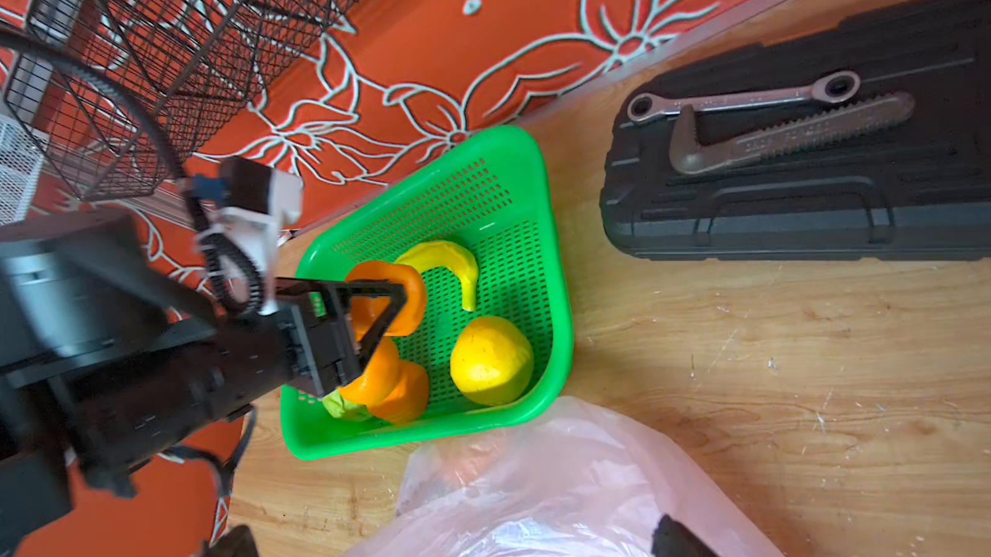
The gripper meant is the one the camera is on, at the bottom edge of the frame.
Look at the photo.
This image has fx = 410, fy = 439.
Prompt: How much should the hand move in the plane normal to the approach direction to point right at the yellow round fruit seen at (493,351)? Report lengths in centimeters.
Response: right by 3.5 centimeters, then down by 10.8 centimeters

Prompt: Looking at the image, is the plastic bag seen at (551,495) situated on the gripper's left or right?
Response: right

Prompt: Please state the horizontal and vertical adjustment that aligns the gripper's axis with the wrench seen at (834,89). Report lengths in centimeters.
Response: right by 24.2 centimeters, then up by 8.5 centimeters

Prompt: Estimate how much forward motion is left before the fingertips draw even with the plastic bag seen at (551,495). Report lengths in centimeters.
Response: 11.3 centimeters

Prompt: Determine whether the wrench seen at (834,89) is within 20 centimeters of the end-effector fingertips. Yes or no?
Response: no

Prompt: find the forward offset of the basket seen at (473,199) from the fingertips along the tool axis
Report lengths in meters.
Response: 0.405 meters

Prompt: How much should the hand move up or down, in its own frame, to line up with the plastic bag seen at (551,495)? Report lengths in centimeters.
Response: down by 12.0 centimeters

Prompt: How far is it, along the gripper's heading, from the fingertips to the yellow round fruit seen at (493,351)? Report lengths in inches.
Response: 9.7 inches

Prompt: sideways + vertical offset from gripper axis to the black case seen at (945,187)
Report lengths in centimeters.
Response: right by 26.4 centimeters, then up by 4.2 centimeters

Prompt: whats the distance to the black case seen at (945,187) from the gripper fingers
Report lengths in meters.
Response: 0.311 meters

